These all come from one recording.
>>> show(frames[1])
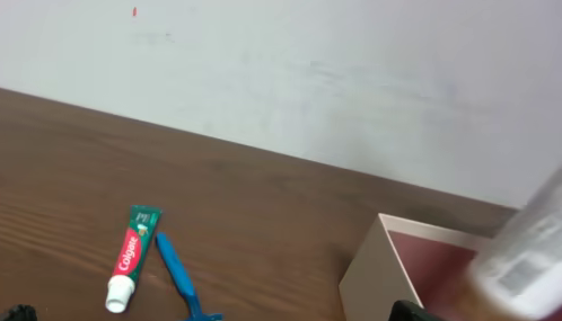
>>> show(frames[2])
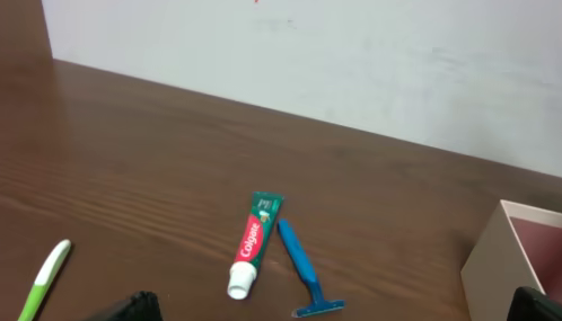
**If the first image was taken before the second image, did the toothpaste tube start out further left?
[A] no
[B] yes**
[B]

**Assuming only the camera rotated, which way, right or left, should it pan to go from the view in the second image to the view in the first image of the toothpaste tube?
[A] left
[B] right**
[B]

